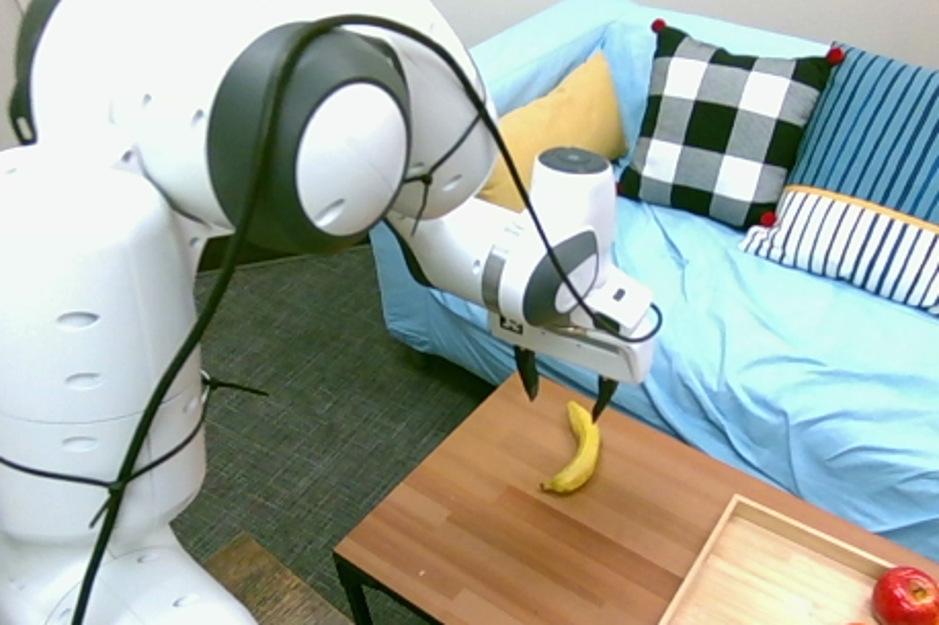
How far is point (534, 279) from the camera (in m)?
0.749
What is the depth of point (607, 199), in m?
0.790
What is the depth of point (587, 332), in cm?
92.6
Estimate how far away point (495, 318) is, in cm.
98.4
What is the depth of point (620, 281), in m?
0.891
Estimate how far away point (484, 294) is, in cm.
78.2
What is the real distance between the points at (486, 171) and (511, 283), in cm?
20.4
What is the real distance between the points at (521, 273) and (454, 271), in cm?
7.4
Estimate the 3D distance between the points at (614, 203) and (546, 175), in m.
0.077
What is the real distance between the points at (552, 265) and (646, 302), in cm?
17.5
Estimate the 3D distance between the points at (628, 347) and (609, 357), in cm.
3.7
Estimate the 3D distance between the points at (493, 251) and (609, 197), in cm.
12.9
